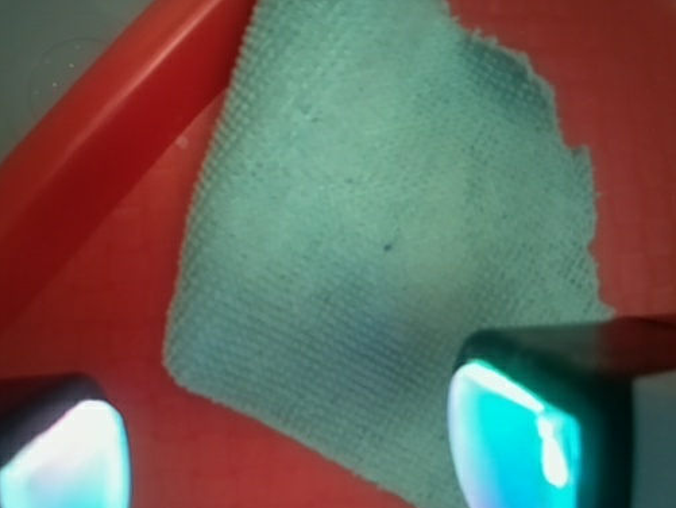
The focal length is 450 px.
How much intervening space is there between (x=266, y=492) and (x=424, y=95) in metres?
0.086

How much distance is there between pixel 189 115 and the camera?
87 mm

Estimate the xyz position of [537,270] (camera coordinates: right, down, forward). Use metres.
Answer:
(0.042, 0.004, 0.096)

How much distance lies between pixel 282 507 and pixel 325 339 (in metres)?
0.036

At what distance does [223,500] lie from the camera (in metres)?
0.088

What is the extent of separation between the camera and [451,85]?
0.296ft

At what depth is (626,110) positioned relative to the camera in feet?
0.336

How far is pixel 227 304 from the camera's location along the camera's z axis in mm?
83

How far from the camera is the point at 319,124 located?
8.1 cm

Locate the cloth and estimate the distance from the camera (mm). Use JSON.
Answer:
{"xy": [379, 208], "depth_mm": 88}

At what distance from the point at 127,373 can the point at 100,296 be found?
1.6 centimetres

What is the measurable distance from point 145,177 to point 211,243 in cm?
2.2

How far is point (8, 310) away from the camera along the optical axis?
0.265 ft

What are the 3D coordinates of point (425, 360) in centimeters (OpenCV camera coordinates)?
(1.8, 2.1, 9.2)

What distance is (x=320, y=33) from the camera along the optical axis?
0.075 m
